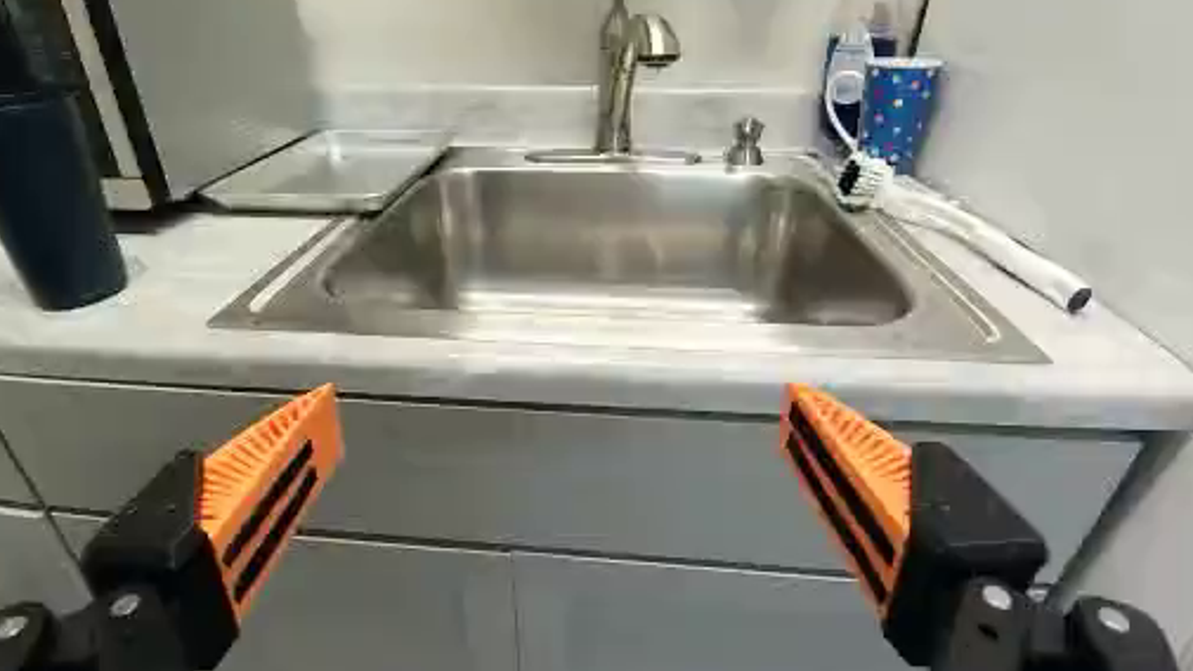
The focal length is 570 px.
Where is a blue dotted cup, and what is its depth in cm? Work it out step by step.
Pixel: (898, 86)
Endpoints: (825, 87), (929, 119)
Apparent size = sqrt((929 - 825)^2 + (119 - 87)^2) = 109 px
Real size ≈ 14.5 cm
Distance from the camera = focal length * real size / apparent size = 570 * 14.5 / 109 = 75.8 cm
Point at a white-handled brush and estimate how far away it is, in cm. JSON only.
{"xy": [868, 180], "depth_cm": 63.5}
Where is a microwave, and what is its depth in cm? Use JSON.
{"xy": [152, 8], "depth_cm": 57.0}
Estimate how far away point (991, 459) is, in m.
0.400
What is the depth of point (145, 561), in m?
0.105
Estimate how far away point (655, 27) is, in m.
0.598
